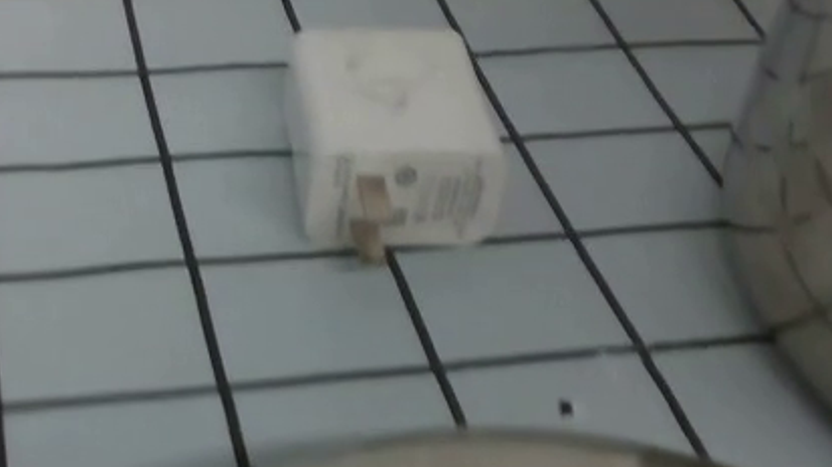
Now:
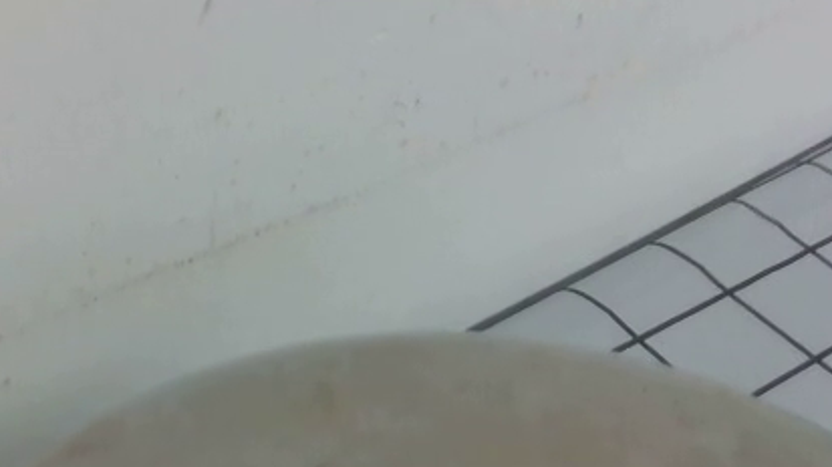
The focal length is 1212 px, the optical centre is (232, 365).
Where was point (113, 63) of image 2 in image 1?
out of view
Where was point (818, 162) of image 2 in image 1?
out of view
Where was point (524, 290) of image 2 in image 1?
out of view
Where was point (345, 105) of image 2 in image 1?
out of view
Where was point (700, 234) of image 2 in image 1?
out of view
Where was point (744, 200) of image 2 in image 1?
out of view
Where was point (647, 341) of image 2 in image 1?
out of view
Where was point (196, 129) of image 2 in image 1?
out of view
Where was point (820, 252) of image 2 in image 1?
out of view
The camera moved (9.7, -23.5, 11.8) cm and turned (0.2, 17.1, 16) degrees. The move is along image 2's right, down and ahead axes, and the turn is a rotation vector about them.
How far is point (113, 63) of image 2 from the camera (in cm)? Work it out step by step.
Match in image 1: out of view, so can't triangulate
Estimated depth ~ 30.7 cm
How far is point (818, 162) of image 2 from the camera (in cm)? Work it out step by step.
Match in image 1: out of view, so can't triangulate
Estimated depth ~ 64.5 cm
